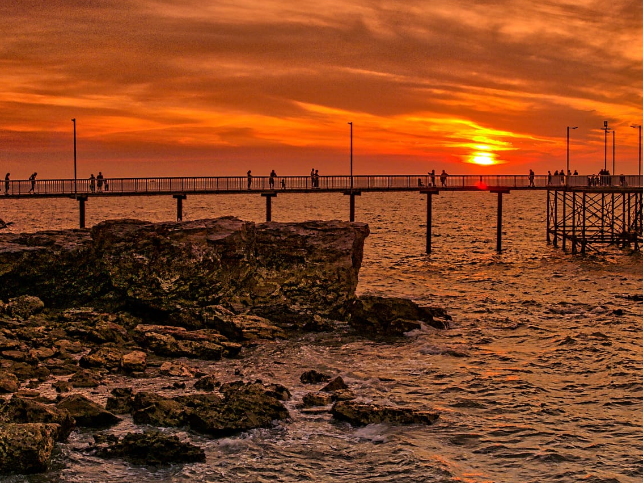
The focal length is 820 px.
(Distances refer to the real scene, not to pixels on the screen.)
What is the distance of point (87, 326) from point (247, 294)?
8573 mm

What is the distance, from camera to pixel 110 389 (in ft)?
90.3

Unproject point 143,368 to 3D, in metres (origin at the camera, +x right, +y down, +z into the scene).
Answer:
(-6.59, 4.72, 30.12)

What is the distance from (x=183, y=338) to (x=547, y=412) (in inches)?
636

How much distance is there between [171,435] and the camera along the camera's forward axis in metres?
21.7

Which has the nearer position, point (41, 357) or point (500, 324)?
point (41, 357)

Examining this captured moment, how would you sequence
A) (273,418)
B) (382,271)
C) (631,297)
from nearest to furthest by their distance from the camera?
1. (273,418)
2. (631,297)
3. (382,271)

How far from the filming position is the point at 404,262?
2826 inches

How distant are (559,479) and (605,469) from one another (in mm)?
1527

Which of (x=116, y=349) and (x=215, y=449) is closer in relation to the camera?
(x=215, y=449)

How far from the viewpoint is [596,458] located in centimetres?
2080

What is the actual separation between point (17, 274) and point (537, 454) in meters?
27.2

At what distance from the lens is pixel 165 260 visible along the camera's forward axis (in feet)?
133

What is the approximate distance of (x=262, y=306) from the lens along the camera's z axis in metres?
40.9

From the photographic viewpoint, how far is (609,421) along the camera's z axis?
24.3 m

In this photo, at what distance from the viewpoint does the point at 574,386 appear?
28575 millimetres

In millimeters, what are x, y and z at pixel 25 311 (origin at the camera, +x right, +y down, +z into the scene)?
(-13356, 3214, 37172)

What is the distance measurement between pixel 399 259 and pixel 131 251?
38.1 meters

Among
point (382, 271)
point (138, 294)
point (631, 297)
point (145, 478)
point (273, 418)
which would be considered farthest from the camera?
point (382, 271)

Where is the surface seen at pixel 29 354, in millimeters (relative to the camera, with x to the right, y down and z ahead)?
(-10917, 4252, 30680)

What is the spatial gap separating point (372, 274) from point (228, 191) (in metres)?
15.5

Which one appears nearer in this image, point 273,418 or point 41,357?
point 273,418

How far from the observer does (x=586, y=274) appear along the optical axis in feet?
205
